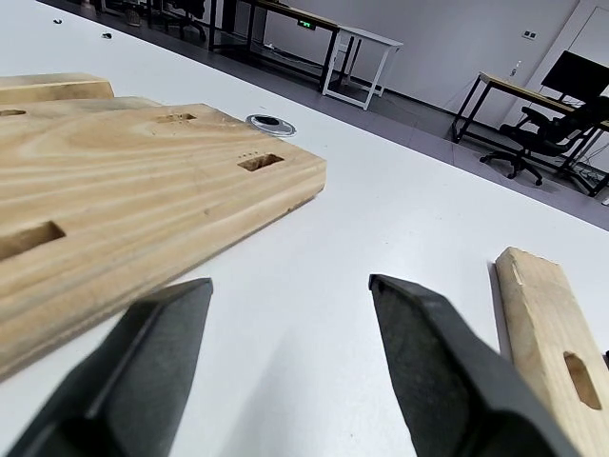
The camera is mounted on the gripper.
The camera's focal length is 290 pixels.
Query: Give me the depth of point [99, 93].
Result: About 236 millimetres.
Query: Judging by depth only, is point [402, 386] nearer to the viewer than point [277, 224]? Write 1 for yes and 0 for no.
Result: 1
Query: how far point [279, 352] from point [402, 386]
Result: About 68 millimetres.
